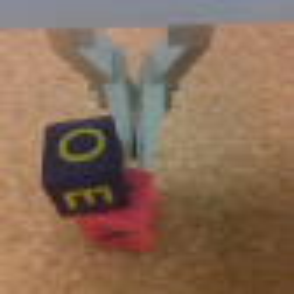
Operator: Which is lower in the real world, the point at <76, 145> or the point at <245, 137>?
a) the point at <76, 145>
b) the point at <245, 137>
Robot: b) the point at <245, 137>
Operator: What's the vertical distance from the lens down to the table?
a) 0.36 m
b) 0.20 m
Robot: b) 0.20 m
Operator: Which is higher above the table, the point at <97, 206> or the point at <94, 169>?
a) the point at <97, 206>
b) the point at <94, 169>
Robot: b) the point at <94, 169>
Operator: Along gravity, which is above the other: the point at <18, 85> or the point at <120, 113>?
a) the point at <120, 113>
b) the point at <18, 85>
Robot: a) the point at <120, 113>
